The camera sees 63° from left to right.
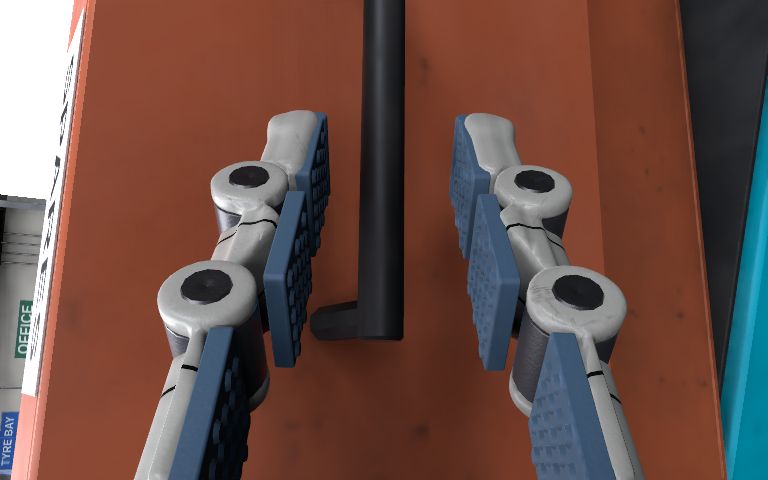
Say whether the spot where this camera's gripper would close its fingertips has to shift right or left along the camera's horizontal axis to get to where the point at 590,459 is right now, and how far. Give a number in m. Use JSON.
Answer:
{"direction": "right", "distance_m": 0.023}

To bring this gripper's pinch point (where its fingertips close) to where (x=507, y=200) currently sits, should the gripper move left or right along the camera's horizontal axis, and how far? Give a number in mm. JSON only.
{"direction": "right", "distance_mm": 22}

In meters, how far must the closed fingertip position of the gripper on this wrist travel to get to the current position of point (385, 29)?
0.05

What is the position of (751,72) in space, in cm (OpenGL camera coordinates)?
(19.6, 8.9, -33.6)

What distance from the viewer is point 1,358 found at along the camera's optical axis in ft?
28.82

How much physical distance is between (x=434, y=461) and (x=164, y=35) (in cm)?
14.6

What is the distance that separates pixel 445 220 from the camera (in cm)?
21.4

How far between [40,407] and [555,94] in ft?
0.70

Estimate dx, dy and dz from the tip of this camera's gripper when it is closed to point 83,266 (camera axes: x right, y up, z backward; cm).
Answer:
(-7.2, -1.6, -0.9)

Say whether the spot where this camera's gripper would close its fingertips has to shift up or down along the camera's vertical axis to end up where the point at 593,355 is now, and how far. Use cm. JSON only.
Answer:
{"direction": "down", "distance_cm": 2.6}

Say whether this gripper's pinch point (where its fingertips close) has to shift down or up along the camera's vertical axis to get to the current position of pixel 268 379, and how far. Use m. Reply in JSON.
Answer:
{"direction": "down", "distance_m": 0.034}

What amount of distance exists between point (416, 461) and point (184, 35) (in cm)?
14.0

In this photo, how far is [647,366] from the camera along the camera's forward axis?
0.32 m

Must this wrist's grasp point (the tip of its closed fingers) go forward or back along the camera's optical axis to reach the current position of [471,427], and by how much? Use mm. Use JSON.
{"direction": "forward", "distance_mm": 65}

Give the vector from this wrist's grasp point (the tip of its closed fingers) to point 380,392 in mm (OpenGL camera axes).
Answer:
(-3, -55, -48)

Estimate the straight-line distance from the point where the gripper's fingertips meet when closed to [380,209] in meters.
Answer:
0.02

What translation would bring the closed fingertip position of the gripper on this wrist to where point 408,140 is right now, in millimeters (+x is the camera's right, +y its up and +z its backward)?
(7, 23, -71)

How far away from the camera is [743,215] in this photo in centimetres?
33.3

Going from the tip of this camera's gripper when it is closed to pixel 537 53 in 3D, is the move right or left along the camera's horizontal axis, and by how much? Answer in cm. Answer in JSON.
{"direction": "right", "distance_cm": 6.1}

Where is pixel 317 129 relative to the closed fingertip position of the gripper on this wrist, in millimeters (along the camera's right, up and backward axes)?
(-16, 15, -1)
